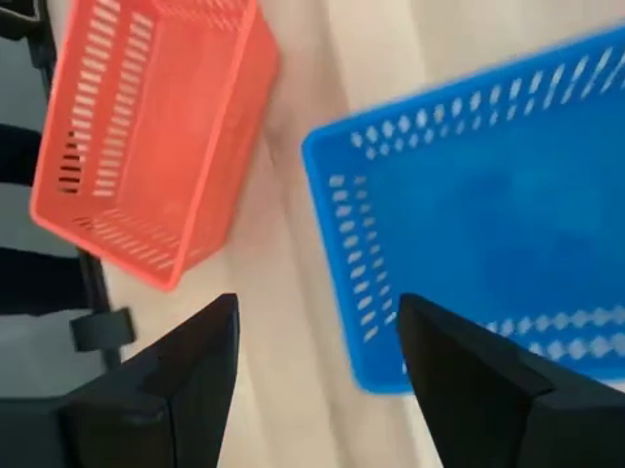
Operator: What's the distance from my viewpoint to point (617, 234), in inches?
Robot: About 7.6 inches from the camera.
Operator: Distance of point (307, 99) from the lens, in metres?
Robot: Maybe 0.237 metres.
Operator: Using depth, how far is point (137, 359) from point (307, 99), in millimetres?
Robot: Around 196 millimetres.
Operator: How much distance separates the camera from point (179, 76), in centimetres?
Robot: I'd say 26.5 centimetres.
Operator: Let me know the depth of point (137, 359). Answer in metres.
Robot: Close to 0.068 metres.
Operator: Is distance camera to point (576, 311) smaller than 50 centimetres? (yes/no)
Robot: yes
